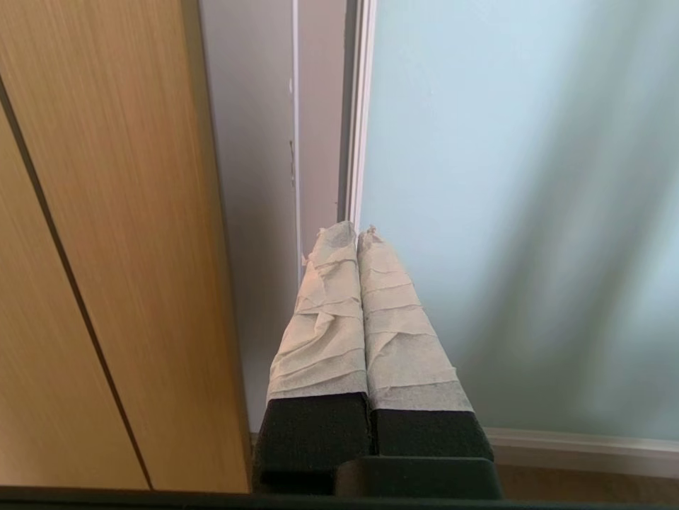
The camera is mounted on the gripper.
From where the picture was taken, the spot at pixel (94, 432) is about 63.5 centimeters away.
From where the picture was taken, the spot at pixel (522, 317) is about 67.1 centimeters away.
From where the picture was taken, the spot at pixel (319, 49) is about 45.9 centimeters away.
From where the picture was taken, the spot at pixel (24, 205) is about 42.1 centimeters away.
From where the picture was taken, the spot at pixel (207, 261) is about 46.4 centimeters away.
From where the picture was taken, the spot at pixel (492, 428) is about 84.3 centimeters away.
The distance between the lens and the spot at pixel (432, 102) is 49.4 centimeters.
